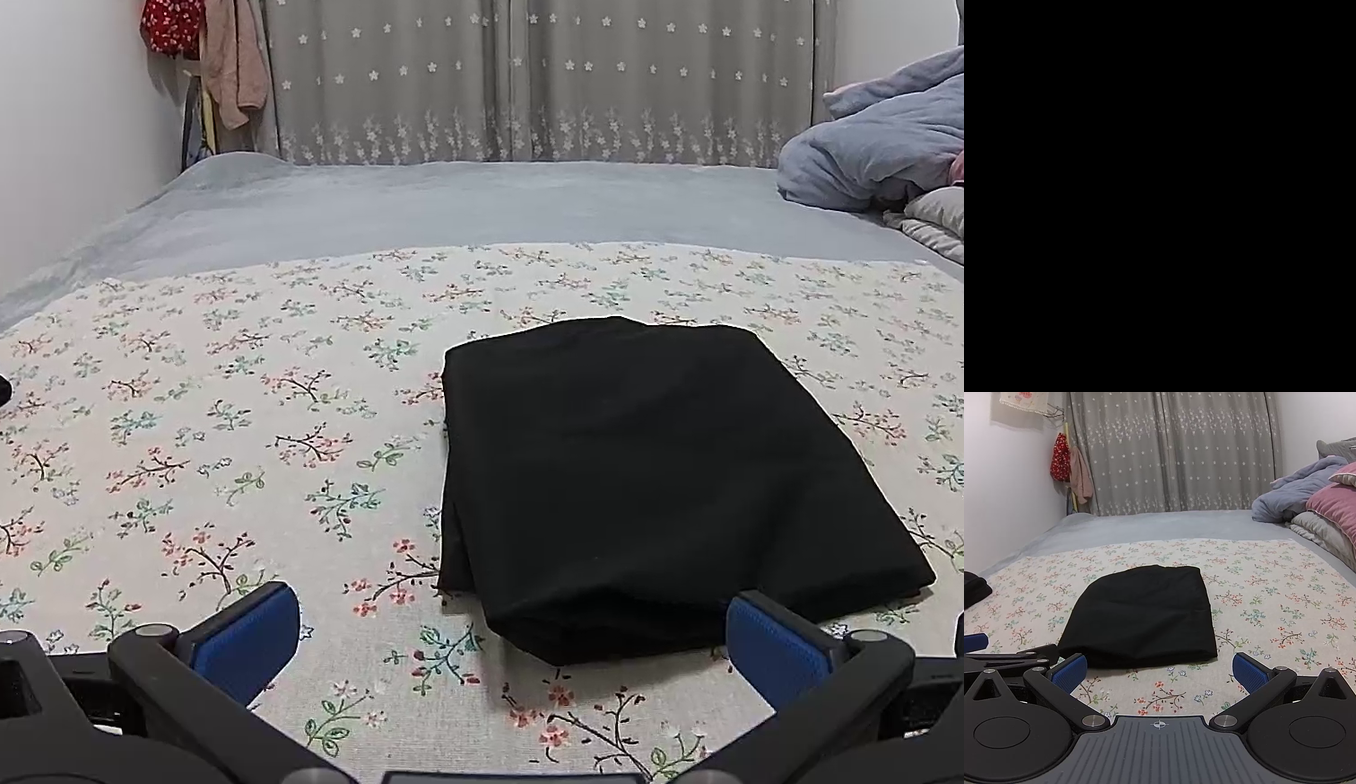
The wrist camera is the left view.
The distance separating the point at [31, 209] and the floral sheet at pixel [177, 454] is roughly 1596 mm.
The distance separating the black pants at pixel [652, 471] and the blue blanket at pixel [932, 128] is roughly 944 mm.
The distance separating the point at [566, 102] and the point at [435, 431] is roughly 2056 mm.
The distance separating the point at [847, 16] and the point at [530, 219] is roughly 1923 mm.
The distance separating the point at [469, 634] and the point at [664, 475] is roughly 131 mm.
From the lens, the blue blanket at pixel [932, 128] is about 845 mm away.
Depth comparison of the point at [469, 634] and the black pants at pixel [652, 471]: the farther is the black pants at pixel [652, 471].
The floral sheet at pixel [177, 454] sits 382 mm from the camera.
